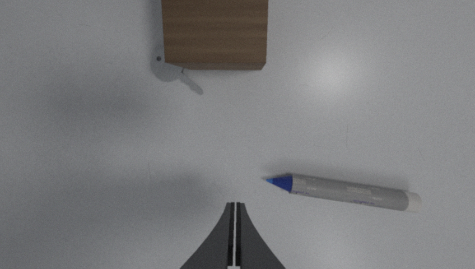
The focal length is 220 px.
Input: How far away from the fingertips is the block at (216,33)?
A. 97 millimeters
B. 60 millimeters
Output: A
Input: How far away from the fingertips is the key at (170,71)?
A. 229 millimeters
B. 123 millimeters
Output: B
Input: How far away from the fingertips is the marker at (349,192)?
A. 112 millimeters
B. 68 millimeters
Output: A
